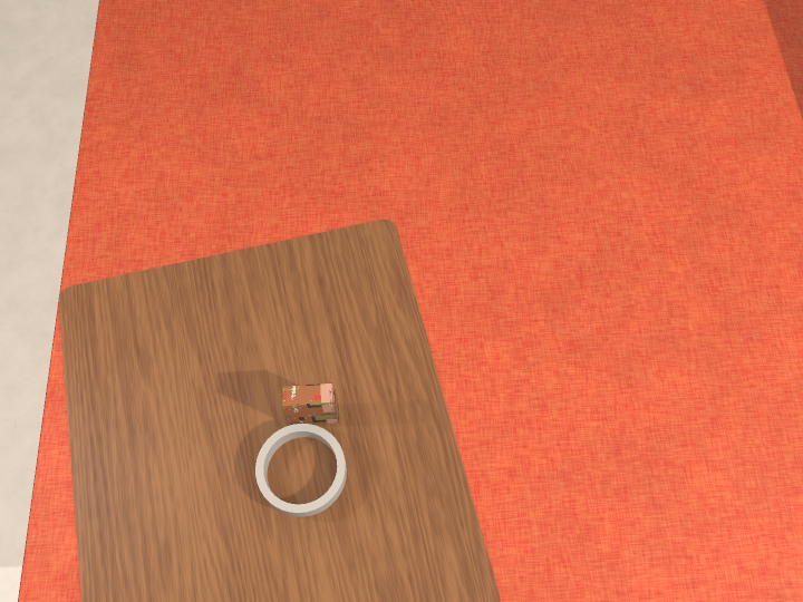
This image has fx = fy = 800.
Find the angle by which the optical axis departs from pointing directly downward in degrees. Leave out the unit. 24
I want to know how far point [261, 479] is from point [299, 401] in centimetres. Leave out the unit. 9.4
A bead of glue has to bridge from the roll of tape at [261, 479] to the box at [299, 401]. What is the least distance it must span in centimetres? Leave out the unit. 0.4
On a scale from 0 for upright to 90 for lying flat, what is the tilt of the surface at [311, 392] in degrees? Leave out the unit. 90
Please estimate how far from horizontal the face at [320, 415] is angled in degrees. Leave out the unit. 90
